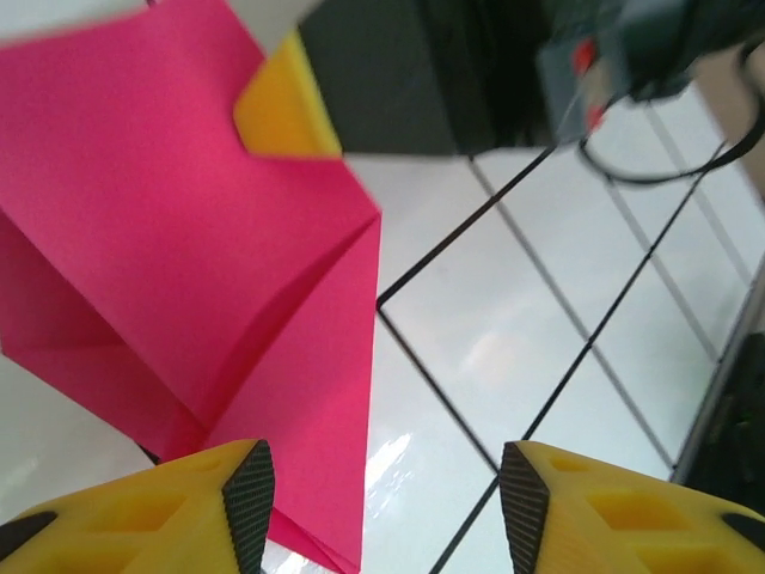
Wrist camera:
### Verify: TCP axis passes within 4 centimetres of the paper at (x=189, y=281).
No

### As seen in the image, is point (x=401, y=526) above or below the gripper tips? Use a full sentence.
Point (x=401, y=526) appears below the gripper tips in the image.

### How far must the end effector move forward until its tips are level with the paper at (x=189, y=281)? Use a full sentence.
Moving straight along its axis, the tool tip reaches the level of the paper at (x=189, y=281) after 0.052 metres.

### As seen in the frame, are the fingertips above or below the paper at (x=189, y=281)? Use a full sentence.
The fingertips appear below the paper at (x=189, y=281) in the frame.

